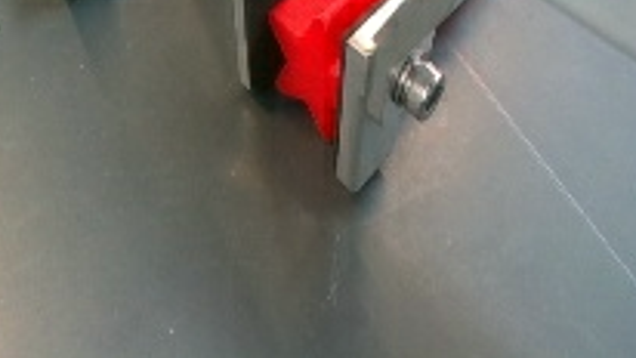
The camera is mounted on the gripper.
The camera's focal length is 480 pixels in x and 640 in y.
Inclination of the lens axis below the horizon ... 55°
